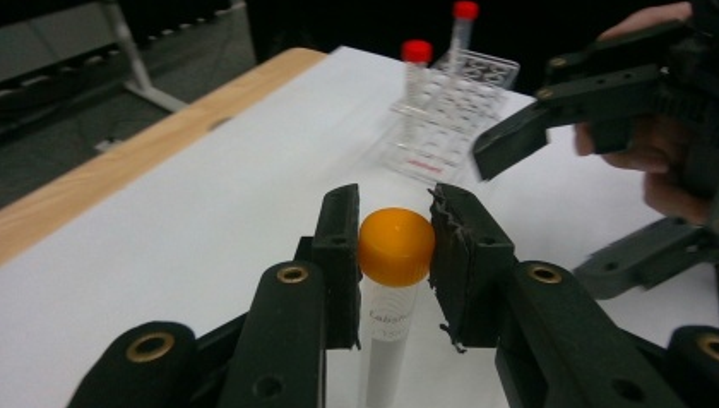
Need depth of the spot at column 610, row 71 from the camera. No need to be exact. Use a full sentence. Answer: Seen from the camera, the spot at column 610, row 71 lies at a depth of 18 cm.
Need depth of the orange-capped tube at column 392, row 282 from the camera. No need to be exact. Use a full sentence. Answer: Seen from the camera, the orange-capped tube at column 392, row 282 lies at a depth of 9 cm.
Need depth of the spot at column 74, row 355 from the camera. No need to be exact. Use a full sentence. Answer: Seen from the camera, the spot at column 74, row 355 lies at a depth of 25 cm.
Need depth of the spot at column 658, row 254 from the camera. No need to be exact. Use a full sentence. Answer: Seen from the camera, the spot at column 658, row 254 lies at a depth of 13 cm.
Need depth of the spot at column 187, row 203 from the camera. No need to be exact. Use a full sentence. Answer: Seen from the camera, the spot at column 187, row 203 lies at a depth of 35 cm.
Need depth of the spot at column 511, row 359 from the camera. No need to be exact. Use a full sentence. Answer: Seen from the camera, the spot at column 511, row 359 lies at a depth of 7 cm.
